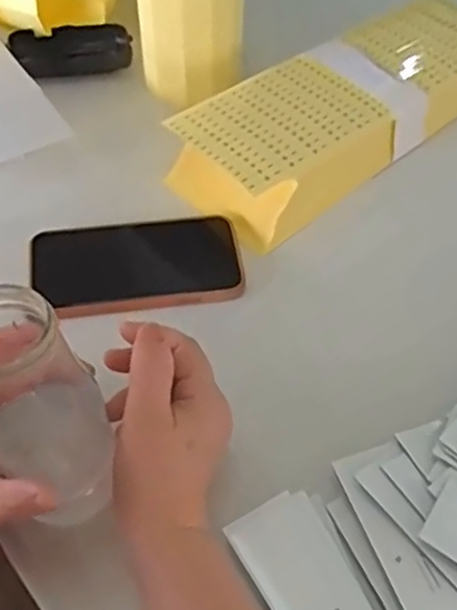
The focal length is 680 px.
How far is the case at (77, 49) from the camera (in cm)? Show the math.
Opposite edges: (11, 54), (132, 44)
True size parallel to the image plane ~ 11.5 cm
Size in pixels = sqrt((132 - 11)**2 + (54 - 44)**2) = 121 px
Distance from the camera = focal length * true size / size in pixels = 680 * 11.5 / 121 = 64.6 cm
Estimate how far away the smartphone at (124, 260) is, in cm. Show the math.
Opposite edges: (29, 280), (240, 256)
True size parallel to the image plane ~ 15.6 cm
Size in pixels = sqrt((240 - 29)**2 + (280 - 256)**2) = 212 px
Distance from the camera = focal length * true size / size in pixels = 680 * 15.6 / 212 = 50.0 cm
